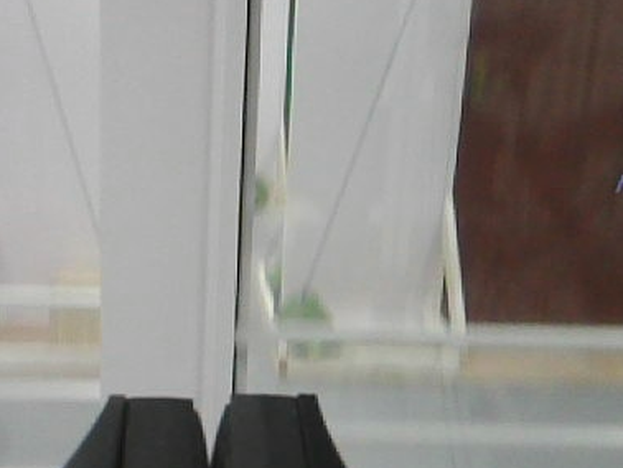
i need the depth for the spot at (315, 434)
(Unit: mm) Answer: 100
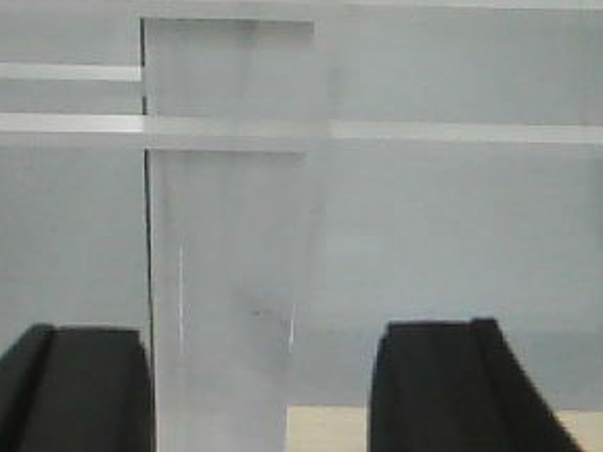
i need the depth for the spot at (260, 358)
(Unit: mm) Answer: 575
